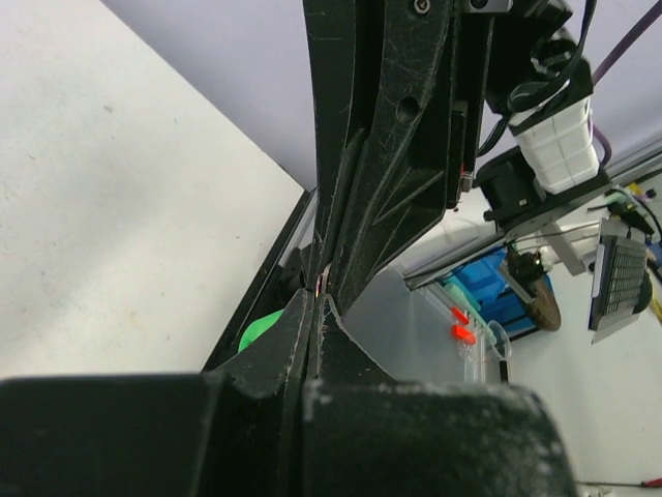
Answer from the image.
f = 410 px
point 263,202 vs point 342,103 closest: Point 342,103.
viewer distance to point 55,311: 43 cm.
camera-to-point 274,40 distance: 69 cm.
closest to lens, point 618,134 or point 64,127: Point 64,127.
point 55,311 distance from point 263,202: 37 cm.
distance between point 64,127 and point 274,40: 36 cm.
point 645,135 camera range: 63 cm.
